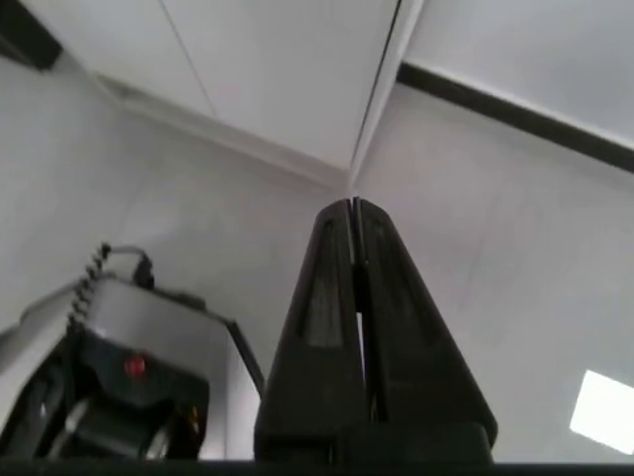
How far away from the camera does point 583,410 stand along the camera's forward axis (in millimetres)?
921

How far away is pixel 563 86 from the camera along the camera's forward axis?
847 mm

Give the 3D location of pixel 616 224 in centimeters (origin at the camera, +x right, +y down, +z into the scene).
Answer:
(67.6, -3.2, 96.5)

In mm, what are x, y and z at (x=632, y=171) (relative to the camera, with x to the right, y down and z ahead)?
(717, -152, 970)

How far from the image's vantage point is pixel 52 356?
75.3cm

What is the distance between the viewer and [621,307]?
0.940 metres

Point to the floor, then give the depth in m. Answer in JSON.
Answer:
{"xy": [535, 265], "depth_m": 0.960}

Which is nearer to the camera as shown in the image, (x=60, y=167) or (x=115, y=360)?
(x=115, y=360)

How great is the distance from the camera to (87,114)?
3.406 feet

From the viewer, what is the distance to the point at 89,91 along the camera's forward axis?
1043 mm

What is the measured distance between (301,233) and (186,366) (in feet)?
1.261

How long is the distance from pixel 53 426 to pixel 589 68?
3.783 ft

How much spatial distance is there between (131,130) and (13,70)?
33.5 centimetres

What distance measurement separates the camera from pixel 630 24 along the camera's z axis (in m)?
0.666

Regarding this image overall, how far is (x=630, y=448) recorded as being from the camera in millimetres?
909

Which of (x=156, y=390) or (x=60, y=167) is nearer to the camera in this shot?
(x=156, y=390)

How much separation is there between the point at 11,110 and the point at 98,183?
29.1 cm
